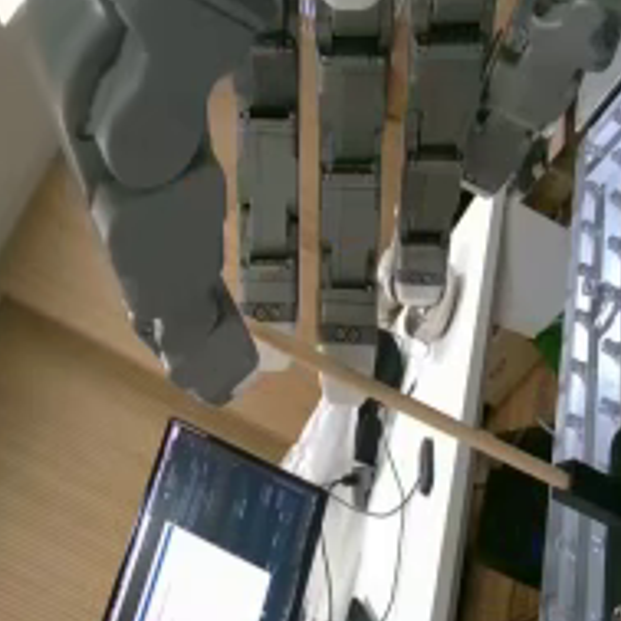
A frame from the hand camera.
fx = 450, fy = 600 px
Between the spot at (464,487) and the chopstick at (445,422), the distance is 41 centimetres.
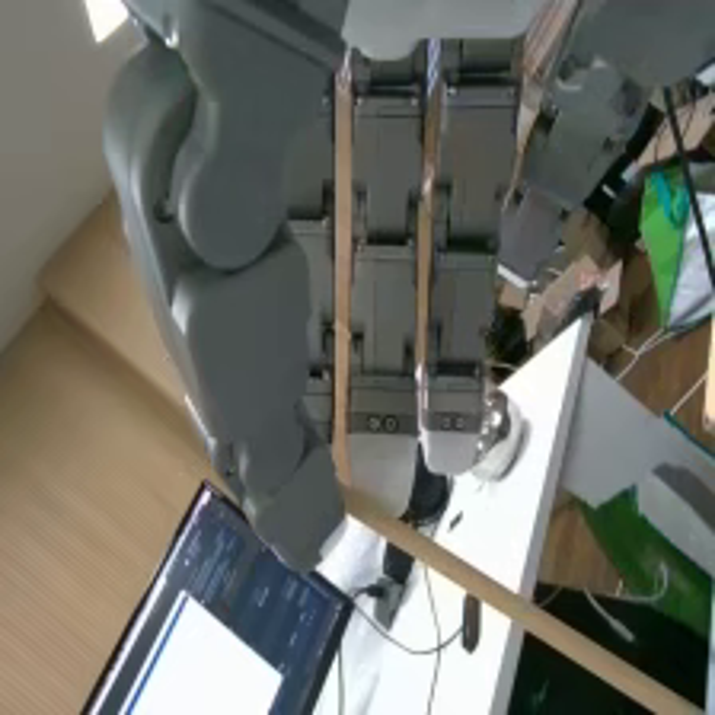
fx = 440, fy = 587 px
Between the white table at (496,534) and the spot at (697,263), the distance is 129 centimetres.
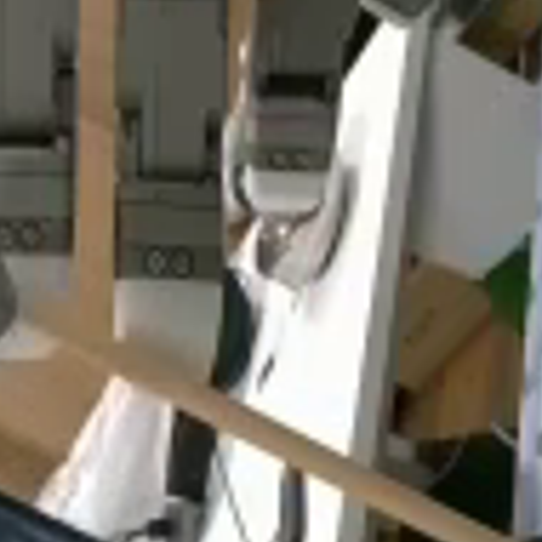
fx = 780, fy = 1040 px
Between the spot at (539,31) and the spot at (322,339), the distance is 157 centimetres.
